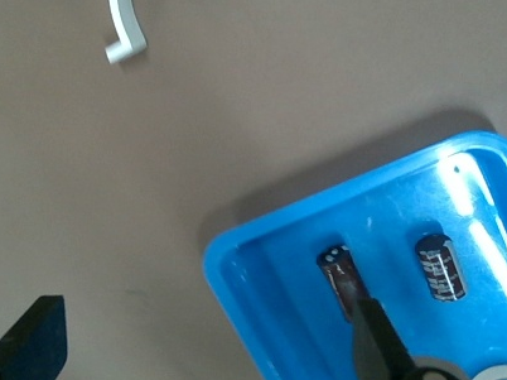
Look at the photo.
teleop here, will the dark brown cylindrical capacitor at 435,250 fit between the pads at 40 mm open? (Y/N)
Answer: Y
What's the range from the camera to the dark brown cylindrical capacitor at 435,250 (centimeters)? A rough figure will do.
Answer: approximately 38 cm
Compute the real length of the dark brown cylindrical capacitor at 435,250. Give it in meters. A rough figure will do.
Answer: approximately 0.05 m
